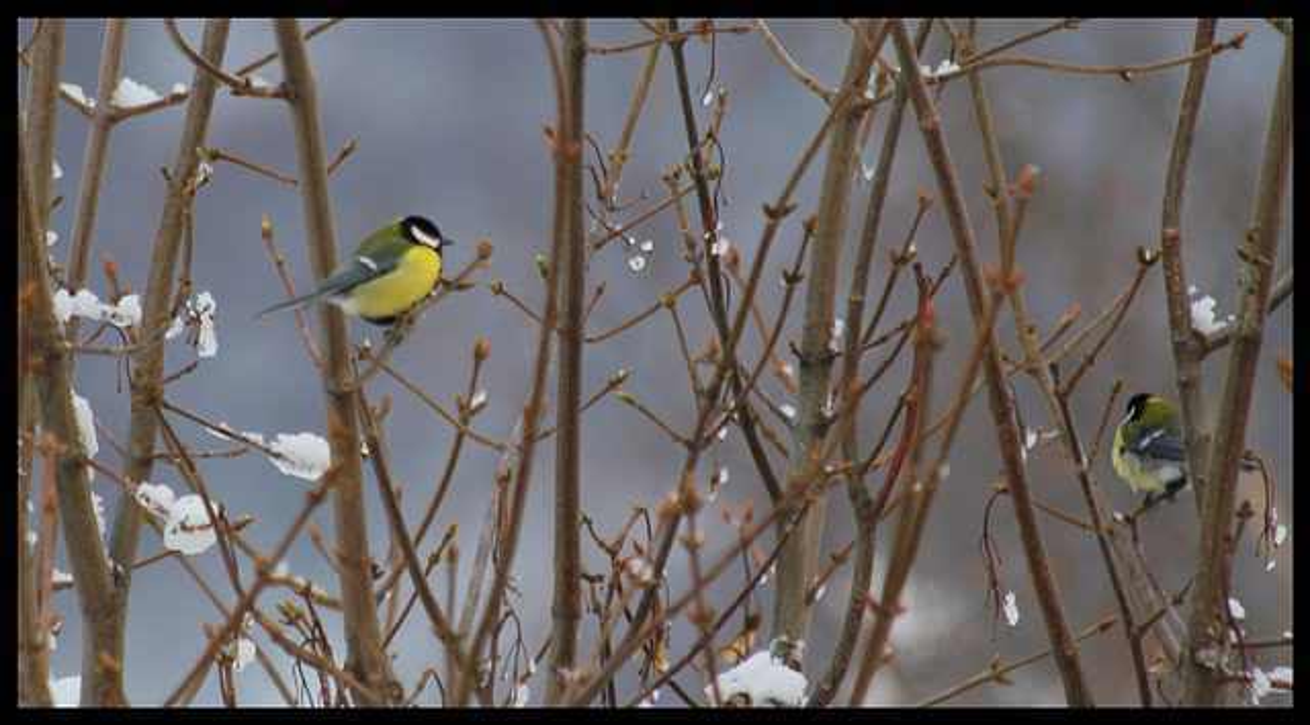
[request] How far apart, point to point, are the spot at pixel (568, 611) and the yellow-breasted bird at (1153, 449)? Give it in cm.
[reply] 92.2 cm
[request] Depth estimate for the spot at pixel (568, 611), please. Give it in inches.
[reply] 31.9 in
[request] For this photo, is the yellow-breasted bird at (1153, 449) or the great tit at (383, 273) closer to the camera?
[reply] The great tit
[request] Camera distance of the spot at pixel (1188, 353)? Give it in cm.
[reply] 85.1 cm
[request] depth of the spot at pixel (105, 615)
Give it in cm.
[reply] 87.0 cm
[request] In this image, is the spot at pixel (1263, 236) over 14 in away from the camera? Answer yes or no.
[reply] Yes
